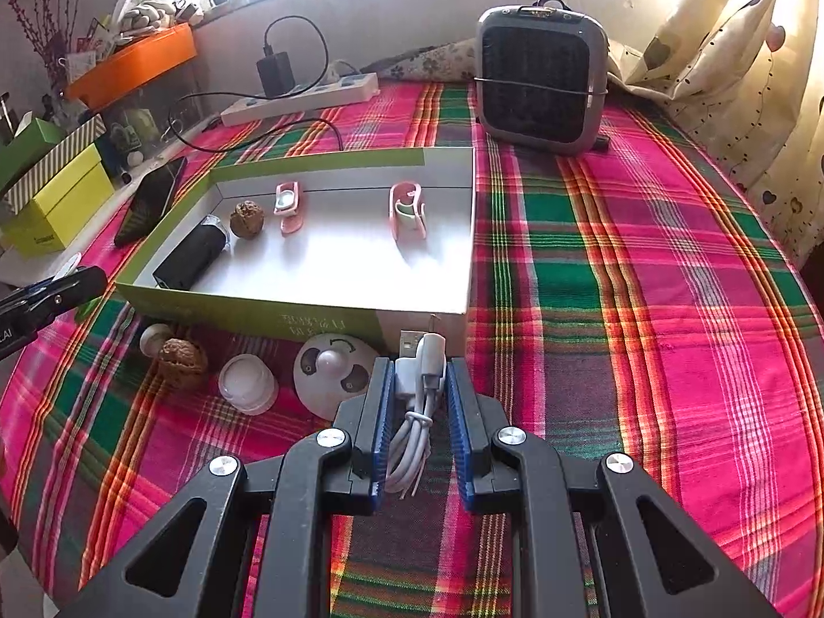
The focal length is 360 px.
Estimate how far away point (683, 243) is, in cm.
20.2
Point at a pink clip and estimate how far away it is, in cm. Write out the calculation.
Position in the image: (407, 204)
Opposite edges: (389, 212), (424, 209)
Apparent size = √((424 - 389)² + (212 - 209)²) = 35 px
True size ≈ 2.3 cm
Distance from the camera = focal length × true size / apparent size = 360 × 2.3 / 35 = 23.7 cm
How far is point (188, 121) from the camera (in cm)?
53.6
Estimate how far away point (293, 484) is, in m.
0.062
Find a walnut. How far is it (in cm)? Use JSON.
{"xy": [247, 220], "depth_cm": 23.6}
